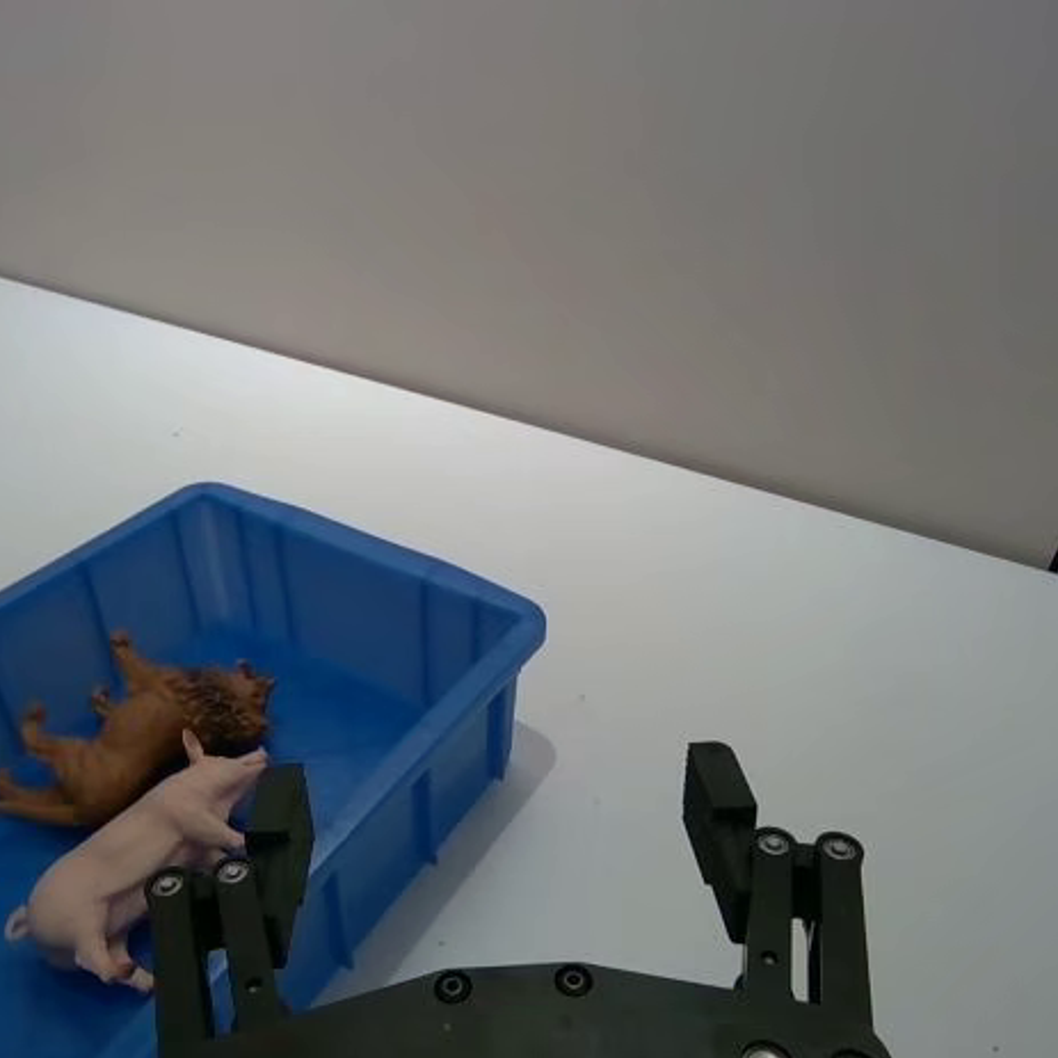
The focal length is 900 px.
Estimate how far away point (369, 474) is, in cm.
54.8
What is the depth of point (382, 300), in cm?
63.1
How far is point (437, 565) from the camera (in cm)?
34.6
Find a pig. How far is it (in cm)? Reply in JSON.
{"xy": [81, 908], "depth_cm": 26.8}
